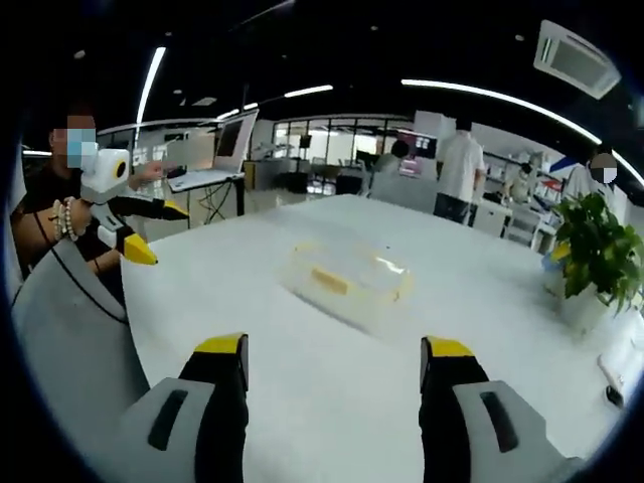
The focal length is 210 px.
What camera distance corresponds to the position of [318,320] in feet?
0.991

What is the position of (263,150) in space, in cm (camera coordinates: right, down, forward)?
(-183.4, -259.1, 519.0)

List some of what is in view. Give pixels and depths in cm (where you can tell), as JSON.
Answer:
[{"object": "table", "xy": [322, 403], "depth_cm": 18.1}, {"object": "container", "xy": [346, 277]}]

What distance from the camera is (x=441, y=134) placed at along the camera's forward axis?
13.084ft

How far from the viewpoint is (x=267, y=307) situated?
1.028 ft

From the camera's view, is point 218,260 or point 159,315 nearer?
point 159,315

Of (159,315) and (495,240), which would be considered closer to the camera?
(159,315)

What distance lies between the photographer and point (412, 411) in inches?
6.65

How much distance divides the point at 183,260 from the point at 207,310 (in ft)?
0.657

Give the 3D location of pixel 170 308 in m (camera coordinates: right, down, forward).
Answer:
(-0.264, 0.103, 0.268)

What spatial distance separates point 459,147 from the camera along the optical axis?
2022mm

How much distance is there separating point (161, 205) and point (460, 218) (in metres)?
2.734

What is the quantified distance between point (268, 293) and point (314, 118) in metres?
6.228

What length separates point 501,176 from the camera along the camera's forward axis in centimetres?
405.5

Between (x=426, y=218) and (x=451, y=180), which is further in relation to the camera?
(x=451, y=180)

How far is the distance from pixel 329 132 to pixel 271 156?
68.60 inches

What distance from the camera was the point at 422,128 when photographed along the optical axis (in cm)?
410.2

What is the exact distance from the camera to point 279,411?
165mm
